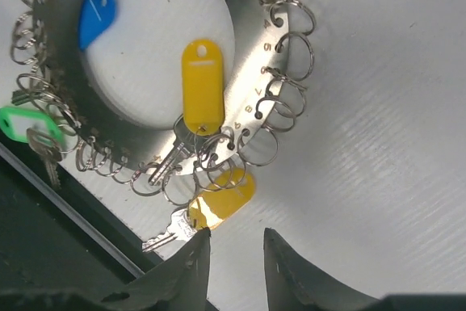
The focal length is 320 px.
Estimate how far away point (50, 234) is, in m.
0.23
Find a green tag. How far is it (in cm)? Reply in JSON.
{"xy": [14, 120], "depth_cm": 20.0}
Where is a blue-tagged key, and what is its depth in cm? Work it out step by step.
Location: (98, 12)
Opposite edges: (79, 25), (110, 25)
Apparent size = 110 - 79 = 31 px
Actual size ≈ 1.7 cm
Distance from the camera = focal length × actual size / apparent size = 320 × 1.7 / 31 = 17.5 cm
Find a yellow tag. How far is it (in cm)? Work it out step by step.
Location: (203, 62)
Opposite edges: (202, 39), (204, 135)
Apparent size = √((204 - 202)² + (135 - 39)²) = 96 px
Actual size ≈ 4.9 cm
Distance from the camera = focal length × actual size / apparent size = 320 × 4.9 / 96 = 16.3 cm
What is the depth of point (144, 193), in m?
0.20
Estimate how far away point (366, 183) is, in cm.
17.2
